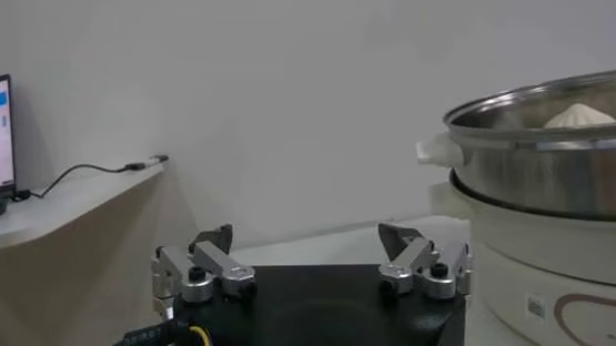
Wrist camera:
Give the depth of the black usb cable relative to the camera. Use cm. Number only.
64.7

